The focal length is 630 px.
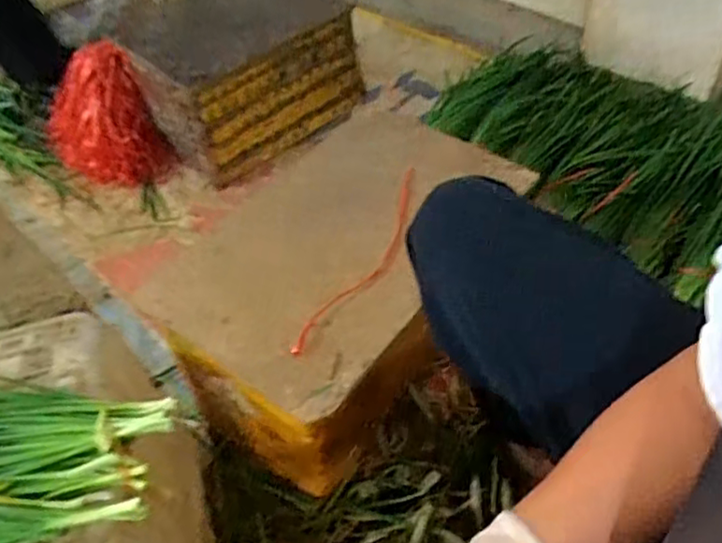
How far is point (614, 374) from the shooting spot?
21.57 inches

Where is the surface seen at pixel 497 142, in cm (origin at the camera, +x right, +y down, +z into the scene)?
(25.0, -23.6, 115.8)

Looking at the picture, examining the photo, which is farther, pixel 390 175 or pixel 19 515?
pixel 390 175

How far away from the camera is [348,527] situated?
2.654 feet

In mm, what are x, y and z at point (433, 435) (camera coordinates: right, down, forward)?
(106, 239, 918)

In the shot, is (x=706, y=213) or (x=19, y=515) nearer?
(x=19, y=515)

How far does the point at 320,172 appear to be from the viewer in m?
0.86

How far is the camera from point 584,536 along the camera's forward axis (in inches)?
14.57

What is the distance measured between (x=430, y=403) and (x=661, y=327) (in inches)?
17.79

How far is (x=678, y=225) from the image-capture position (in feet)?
3.23

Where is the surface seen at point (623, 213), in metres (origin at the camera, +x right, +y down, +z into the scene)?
(0.426, -0.093, 1.025)

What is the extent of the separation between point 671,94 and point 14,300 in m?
1.26

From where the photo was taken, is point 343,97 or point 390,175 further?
point 343,97

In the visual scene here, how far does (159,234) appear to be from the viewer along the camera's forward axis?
3.990 ft

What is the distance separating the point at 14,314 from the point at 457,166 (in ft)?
2.73

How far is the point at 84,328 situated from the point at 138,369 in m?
0.39

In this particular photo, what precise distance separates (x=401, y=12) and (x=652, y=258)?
1165 millimetres

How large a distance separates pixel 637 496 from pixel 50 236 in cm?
116.5

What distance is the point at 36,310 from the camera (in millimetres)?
1134

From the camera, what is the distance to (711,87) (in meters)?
1.15

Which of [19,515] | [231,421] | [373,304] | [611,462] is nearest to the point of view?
[611,462]

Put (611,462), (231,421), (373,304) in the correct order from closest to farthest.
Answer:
(611,462) < (373,304) < (231,421)

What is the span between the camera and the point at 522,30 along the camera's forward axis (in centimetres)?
160.2
